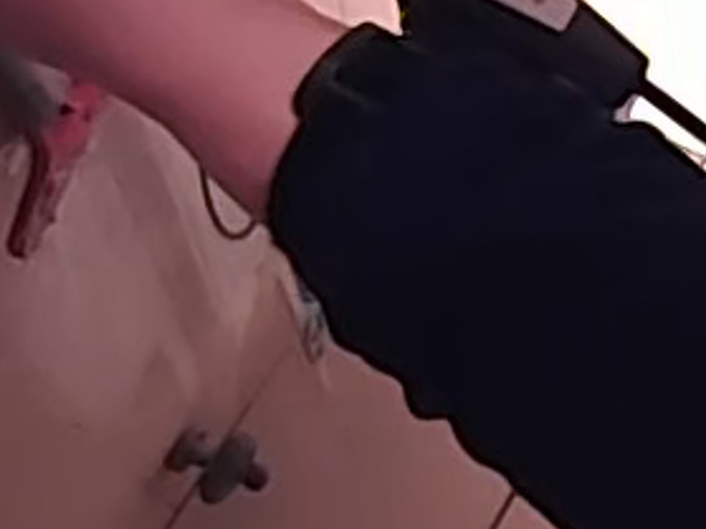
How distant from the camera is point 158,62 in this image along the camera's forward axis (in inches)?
13.07

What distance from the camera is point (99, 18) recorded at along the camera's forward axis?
0.334 meters

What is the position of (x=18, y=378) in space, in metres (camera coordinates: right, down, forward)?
(-0.175, 0.059, 0.765)

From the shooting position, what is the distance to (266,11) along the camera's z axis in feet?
1.119

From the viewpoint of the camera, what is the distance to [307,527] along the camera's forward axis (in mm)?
1124

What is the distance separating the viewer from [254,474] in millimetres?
1114

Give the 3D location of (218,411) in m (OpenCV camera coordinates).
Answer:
(-0.101, 0.111, 1.105)

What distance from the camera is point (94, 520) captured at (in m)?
1.015

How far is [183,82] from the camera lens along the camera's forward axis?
332 millimetres

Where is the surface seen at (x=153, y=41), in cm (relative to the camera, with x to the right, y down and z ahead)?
(-4.6, -5.2, 33.1)

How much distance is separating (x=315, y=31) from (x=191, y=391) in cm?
73.2

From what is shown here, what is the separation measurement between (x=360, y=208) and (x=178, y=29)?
2.58 inches

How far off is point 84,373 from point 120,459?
0.149 m

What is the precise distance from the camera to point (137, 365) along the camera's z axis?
2.994ft

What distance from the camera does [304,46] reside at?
0.336m
